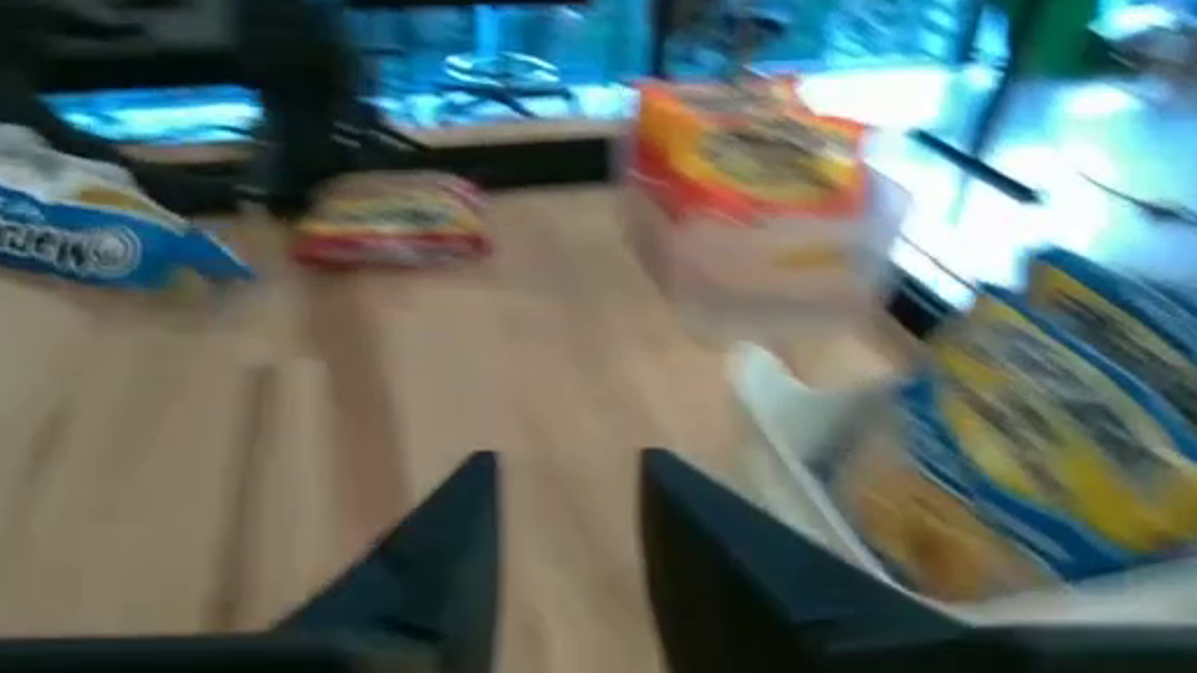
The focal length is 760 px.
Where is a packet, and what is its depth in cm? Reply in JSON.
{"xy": [390, 217], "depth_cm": 52.5}
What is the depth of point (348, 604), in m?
0.063
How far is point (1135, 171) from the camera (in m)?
2.879
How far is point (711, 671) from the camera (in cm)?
7.7
